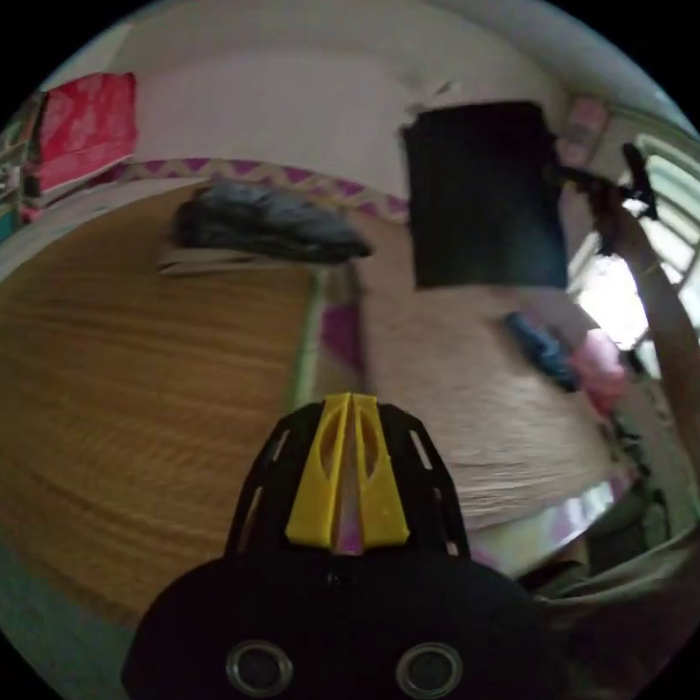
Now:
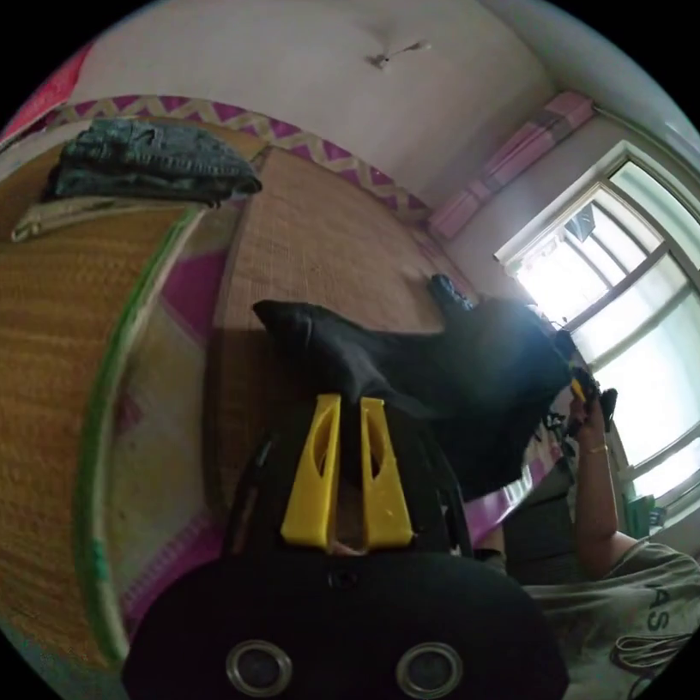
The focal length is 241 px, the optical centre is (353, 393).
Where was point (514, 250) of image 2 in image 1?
[570, 277]
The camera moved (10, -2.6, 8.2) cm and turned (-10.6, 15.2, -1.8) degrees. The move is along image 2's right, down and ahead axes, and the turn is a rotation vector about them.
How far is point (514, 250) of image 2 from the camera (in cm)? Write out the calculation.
Match in image 1: (570, 277)
Lens distortion: too large to triangulate
Estimated depth: about 116.9 cm
